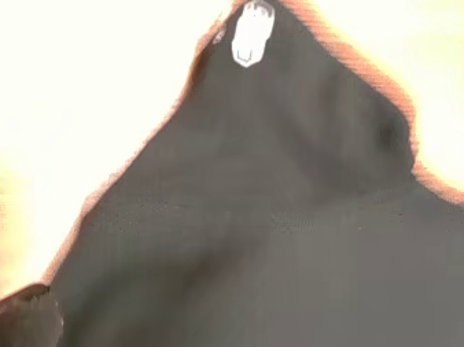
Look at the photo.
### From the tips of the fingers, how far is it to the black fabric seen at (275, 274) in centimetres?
about 15.7 centimeters

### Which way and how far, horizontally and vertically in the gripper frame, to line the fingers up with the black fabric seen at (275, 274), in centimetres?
0.2 centimeters right, 9.9 centimeters down

